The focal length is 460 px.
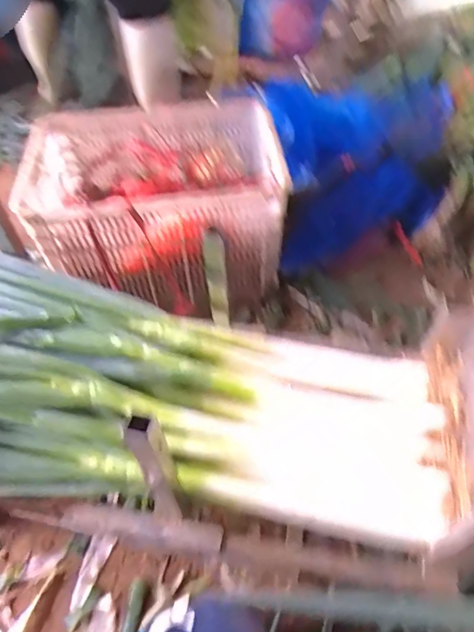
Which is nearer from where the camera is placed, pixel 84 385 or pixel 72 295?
pixel 84 385

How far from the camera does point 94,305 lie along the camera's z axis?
685 millimetres

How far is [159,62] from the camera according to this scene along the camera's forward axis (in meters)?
1.522

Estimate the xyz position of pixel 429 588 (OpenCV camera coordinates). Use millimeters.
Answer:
(234, 331, 547)

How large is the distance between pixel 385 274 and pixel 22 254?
85.4 cm

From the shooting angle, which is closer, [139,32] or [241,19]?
[139,32]

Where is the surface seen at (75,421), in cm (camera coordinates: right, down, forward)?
(-19.8, 12.9, 55.9)

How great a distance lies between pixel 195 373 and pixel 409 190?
0.929 metres

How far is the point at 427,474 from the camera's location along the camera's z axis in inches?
22.82

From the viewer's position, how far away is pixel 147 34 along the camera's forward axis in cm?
129.5

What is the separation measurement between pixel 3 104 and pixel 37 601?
149.6cm

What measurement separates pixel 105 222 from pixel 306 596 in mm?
715

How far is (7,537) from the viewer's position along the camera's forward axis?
0.777 m

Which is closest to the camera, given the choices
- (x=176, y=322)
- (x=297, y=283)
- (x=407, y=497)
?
(x=407, y=497)

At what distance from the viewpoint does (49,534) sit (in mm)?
770

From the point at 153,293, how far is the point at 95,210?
252 millimetres

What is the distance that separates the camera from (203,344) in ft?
2.210

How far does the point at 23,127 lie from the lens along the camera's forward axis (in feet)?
5.053

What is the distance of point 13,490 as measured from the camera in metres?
0.598

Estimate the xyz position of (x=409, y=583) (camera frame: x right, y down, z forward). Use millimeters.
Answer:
(214, 331, 559)

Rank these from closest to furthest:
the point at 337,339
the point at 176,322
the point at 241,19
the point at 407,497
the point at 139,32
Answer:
the point at 407,497 → the point at 176,322 → the point at 337,339 → the point at 139,32 → the point at 241,19

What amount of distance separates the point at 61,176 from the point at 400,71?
1054 millimetres

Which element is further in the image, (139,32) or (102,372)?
(139,32)
